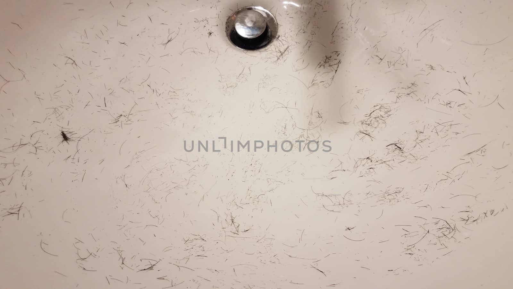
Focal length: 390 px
Prompt: The chrome drain stopper — depth? (Unit: cm) Roughly is fine.
Response: About 47cm.

Prompt: What's the chrome drain stopper's width? (Unit: cm) Roughly is fine.
Response: About 6cm.

